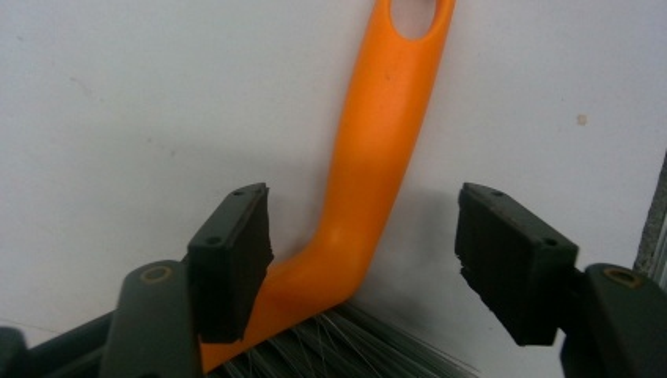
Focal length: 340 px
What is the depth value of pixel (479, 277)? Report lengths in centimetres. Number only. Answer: 8.4
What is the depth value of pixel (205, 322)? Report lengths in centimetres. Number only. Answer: 6.7
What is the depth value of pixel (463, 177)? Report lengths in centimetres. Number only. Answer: 11.5
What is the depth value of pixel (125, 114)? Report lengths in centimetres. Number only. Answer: 11.4
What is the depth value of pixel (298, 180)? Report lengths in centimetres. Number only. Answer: 11.6
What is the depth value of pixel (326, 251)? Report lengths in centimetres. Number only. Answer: 9.9
